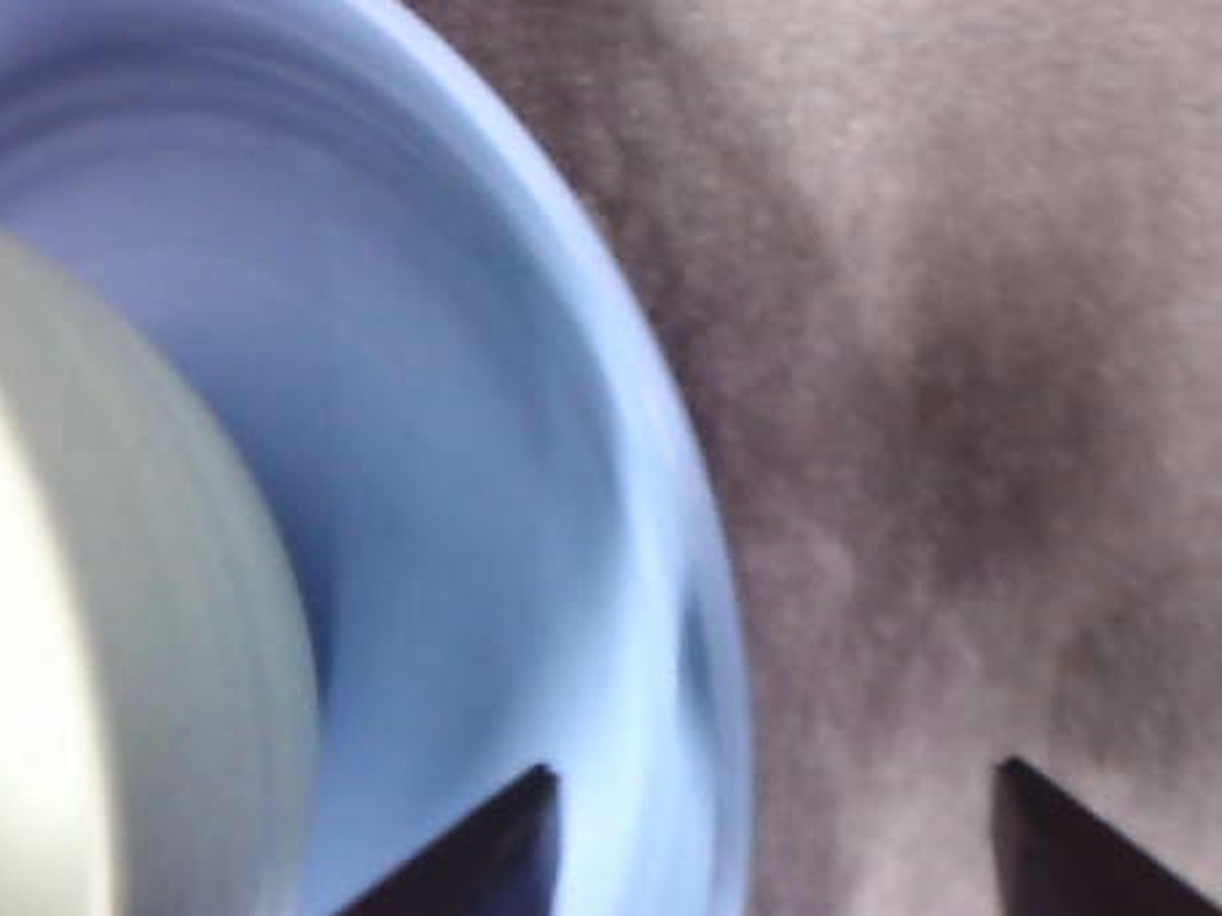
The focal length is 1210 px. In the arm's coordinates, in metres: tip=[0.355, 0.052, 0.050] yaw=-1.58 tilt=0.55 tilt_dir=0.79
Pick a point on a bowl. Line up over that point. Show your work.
Bowl: at (162, 87)
Spot straight below the gripper: (856, 761)
Error right in the image ~ -0.093 m
Error up in the image ~ 0.086 m
Image right, in the arm's axes = (cos(yaw), sin(yaw)) = (cos(-1.58), sin(-1.58)) = (-0.009, -1.000)
Image up, in the arm's axes = (-sin(yaw), cos(yaw)) = (1.000, -0.009)
Move = error right * image right + error up * image up = -0.093 * (-0.009, -1.000) + 0.086 * (1.000, -0.009) = (0.087, 0.092) m
New position = tip + move = (0.355, 0.052) + (0.087, 0.092) = (0.442, 0.144) m
Distance to move = sqrt(0.087**2 + 0.092**2) = 0.127 m
Lined up already (within 0.02 m)? 0.127 >= 0.02, so no
